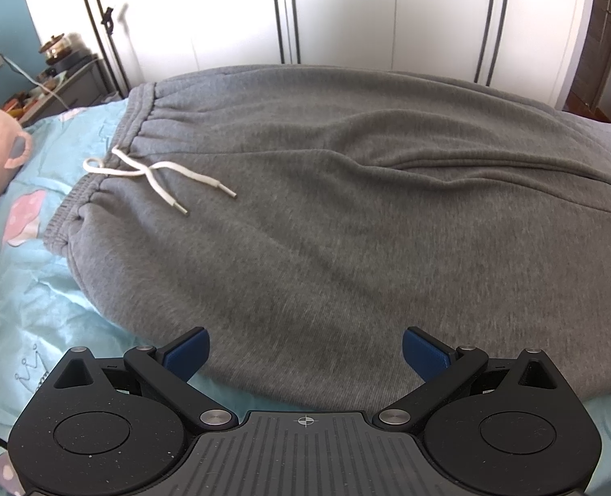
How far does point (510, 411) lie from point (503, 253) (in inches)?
8.27

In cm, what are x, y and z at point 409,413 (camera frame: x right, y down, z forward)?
(2.5, 3.9, 6.1)

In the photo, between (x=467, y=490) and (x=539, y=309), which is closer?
(x=467, y=490)

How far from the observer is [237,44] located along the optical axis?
101.5cm

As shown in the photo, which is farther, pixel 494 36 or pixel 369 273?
pixel 494 36

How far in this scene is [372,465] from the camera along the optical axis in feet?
0.148

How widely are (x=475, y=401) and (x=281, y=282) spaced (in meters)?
0.172

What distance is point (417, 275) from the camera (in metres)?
0.222

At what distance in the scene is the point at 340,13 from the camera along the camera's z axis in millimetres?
886

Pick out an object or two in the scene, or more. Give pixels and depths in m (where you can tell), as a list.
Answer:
- white drawstring (159,188): 0.271 m
- light blue printed bedsheet (24,296)
- elastic waistband (138,120): 0.352 m

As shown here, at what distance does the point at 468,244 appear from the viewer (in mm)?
230

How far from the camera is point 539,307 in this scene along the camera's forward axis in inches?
7.39

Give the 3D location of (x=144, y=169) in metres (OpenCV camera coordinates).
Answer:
(-0.173, -0.086, 0.285)

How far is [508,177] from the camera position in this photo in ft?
0.833

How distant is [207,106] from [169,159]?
118 mm

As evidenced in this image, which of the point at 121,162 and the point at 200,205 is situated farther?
the point at 121,162

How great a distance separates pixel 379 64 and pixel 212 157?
1.070 m

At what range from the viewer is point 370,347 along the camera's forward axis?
0.633 feet
